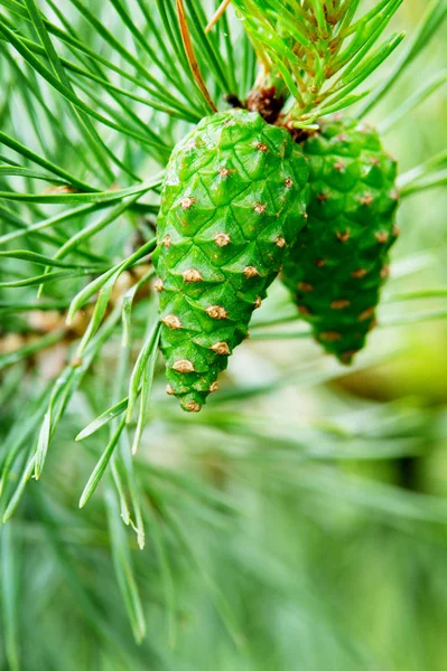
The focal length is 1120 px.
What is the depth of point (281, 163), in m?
0.152
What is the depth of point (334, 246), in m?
0.169
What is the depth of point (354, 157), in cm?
16.8
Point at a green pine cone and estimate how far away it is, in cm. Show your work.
Position in the image: (223, 242)
Opposite edges: (183, 407), (254, 112)
Apparent size = √((254 - 183)² + (407 - 112)²) = 303 px
True size ≈ 4.1 cm
Distance from the camera = focal length · true size / apparent size = 1120 · 4.1 / 303 = 15.2 cm
